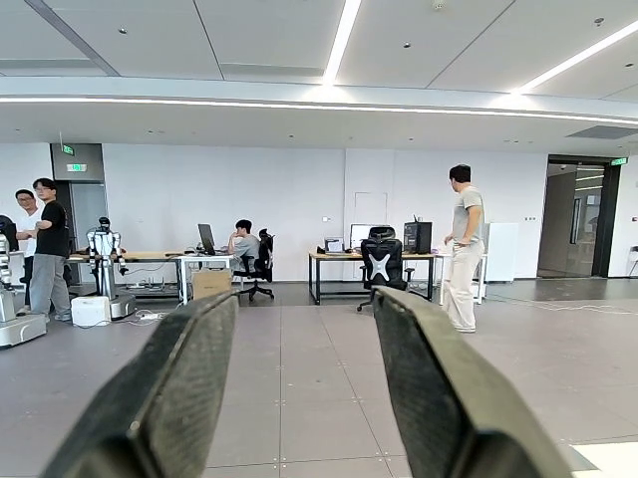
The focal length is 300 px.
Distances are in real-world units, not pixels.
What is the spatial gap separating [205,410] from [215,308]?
0.025 metres

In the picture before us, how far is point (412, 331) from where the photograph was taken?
69mm

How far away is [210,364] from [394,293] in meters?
0.052

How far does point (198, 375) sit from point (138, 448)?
1.8 centimetres

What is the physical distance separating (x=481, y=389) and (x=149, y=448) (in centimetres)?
6.2

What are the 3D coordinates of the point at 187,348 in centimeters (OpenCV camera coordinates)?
(-2.7, 1.8, 6.6)

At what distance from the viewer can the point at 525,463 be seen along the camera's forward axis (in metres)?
0.049

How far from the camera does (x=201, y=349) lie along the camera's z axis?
0.071m

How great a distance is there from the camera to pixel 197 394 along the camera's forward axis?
0.223ft

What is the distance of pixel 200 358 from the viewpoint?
0.071 meters

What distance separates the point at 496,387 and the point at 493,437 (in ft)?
0.036

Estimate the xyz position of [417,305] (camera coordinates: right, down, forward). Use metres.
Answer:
(0.026, 0.010, 0.077)

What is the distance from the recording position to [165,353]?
2.48 inches

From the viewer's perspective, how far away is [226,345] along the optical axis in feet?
0.287

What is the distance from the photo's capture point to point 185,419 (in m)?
0.063

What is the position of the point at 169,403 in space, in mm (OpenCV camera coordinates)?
(-28, 27, 59)

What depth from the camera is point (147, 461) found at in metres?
0.055
